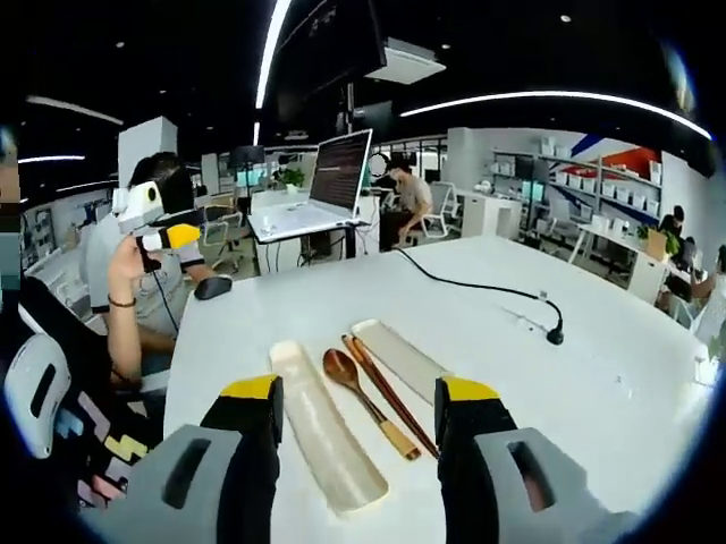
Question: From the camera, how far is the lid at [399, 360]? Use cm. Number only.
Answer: 31.5

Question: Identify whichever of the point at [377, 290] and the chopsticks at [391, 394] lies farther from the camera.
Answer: point at [377, 290]

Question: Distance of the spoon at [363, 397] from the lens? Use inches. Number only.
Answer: 9.9

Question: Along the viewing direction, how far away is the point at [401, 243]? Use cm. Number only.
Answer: 233.5

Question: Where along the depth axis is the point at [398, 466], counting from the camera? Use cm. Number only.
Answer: 17.1

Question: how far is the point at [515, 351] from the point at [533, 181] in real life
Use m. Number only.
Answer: 3.602

